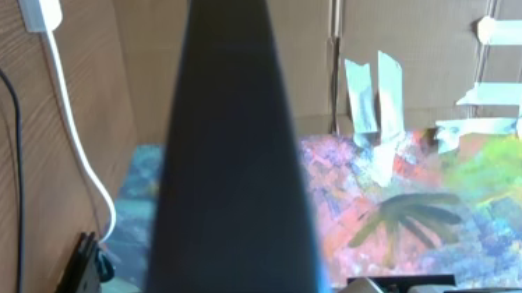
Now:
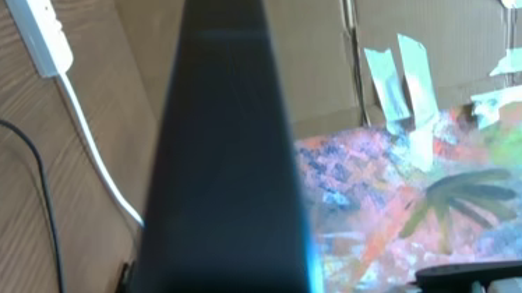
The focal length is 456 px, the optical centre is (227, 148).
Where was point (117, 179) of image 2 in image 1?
[87, 148]
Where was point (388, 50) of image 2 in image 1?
[367, 65]
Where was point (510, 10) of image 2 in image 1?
[484, 46]
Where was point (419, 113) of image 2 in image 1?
[386, 130]
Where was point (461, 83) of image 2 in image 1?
[429, 107]
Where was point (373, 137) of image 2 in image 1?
[339, 146]
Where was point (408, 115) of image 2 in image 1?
[375, 129]
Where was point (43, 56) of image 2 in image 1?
[34, 10]
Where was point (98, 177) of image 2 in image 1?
[68, 142]
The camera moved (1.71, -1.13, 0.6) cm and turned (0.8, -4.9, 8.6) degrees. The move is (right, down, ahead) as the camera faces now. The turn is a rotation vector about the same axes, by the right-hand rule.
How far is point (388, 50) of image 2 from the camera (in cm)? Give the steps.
Match in image 1: (367, 65)
Lens distortion: small
With the camera's turn undone = (367, 65) rotated by (-0.8, 4.9, -8.6) degrees = (396, 46)
Parallax in x = 396 - 388 = 8 px, too small to triangulate
Estimated depth ≈ 92.4 cm
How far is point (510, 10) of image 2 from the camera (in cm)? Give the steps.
Match in image 1: (484, 46)
Lens distortion: small
With the camera's turn undone = (484, 46) rotated by (-0.8, 4.9, -8.6) degrees = (518, 5)
Parallax in x = 518 - 510 = 8 px, too small to triangulate
Estimated depth ≈ 89.1 cm
